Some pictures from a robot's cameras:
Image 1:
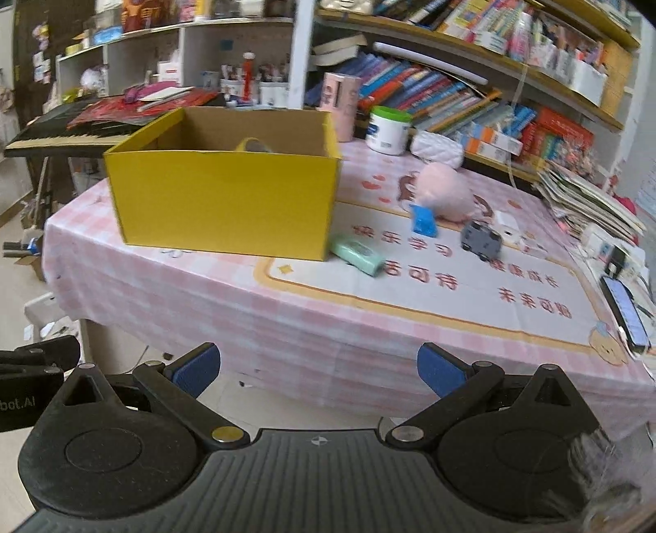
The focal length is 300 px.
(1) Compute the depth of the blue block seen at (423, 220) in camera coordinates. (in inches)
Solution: 15.5
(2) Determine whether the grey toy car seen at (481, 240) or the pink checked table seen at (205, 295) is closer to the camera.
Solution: pink checked table
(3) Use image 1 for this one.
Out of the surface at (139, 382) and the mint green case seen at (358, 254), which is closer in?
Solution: surface at (139, 382)
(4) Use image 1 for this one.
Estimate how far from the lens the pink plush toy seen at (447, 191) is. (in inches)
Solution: 15.5
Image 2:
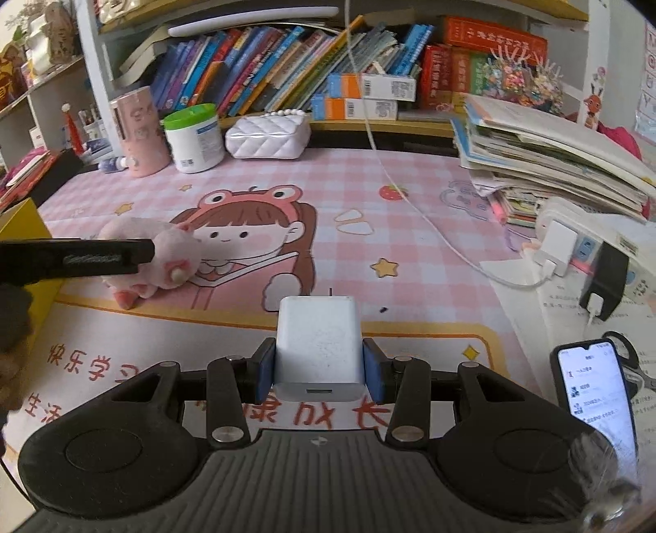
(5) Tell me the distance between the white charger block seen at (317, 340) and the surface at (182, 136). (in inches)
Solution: 16.7
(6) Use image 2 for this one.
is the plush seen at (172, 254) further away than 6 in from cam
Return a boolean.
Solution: True
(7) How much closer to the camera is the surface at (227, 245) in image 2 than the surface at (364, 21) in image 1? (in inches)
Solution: 9.5
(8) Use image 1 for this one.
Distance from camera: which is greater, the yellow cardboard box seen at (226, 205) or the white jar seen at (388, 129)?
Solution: white jar
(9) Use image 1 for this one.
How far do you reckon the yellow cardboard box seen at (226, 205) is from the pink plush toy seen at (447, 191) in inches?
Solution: 11.7
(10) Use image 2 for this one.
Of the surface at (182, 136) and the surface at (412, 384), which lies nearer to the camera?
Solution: surface at (412, 384)
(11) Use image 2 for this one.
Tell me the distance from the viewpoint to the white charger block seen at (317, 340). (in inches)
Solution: 5.2
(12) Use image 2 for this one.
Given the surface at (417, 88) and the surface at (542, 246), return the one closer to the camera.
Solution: surface at (542, 246)
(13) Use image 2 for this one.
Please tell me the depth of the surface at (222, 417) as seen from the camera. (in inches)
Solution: 2.5
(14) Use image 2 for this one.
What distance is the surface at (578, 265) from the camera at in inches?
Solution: 9.4
